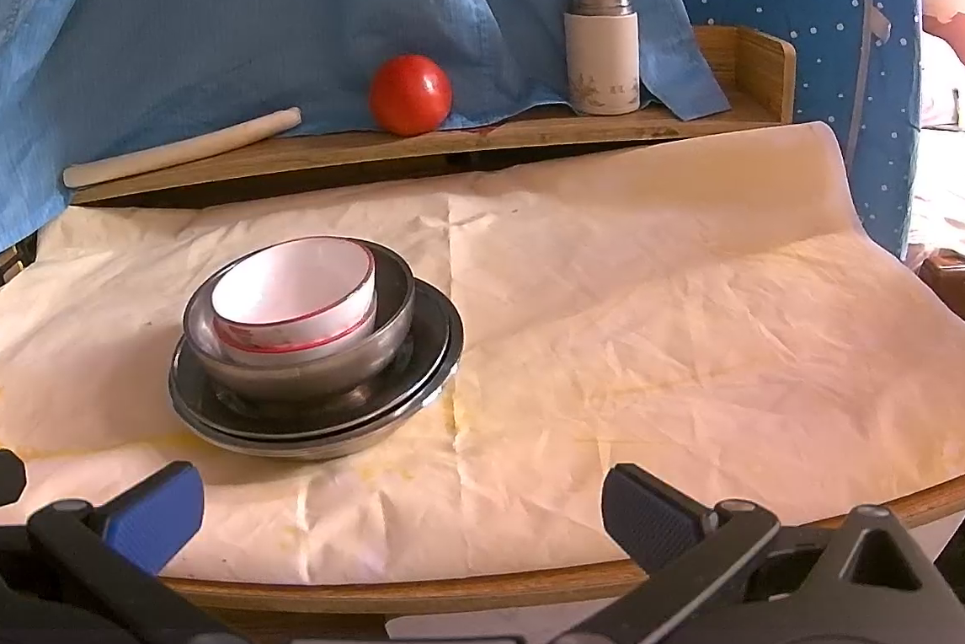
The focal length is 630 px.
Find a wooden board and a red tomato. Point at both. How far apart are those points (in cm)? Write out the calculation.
Wooden board: at (612, 578), depth ≈ 22.3 cm
Red tomato: at (411, 91), depth ≈ 49.2 cm
Gap in the image plane ≈ 29.6 cm
Depth gap = 49.2 - 22.3 = 26.9 cm
Distance = √(gap in the image plane² + depth gap²) = √(29.6² + 26.9²) = 40.0 cm
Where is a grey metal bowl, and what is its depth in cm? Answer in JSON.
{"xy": [336, 372], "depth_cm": 29.2}
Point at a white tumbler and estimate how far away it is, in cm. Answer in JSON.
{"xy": [598, 23], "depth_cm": 47.2}
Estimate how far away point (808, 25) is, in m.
0.488
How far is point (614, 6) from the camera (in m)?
0.467
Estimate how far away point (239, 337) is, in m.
0.299
